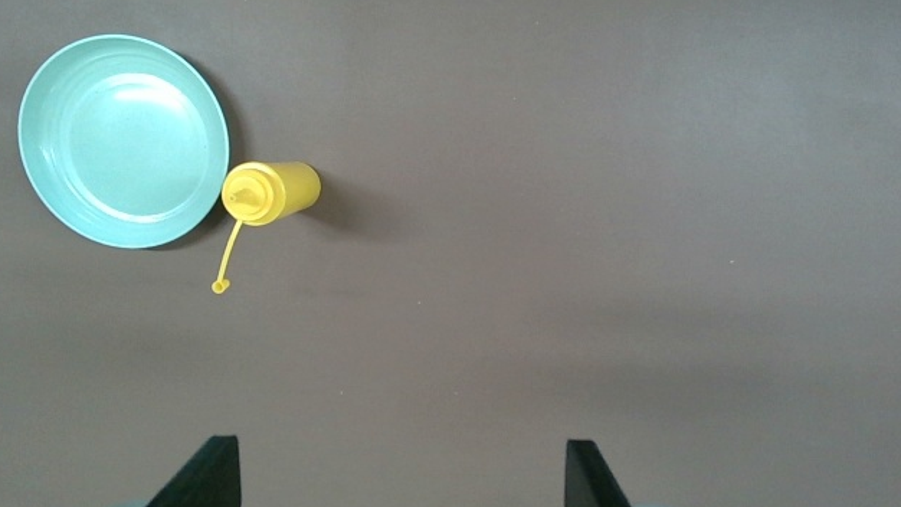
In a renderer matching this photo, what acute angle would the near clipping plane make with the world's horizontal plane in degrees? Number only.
10

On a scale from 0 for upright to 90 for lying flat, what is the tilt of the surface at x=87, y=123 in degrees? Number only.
86

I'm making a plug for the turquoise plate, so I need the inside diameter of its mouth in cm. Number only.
19

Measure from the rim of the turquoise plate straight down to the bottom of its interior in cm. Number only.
2

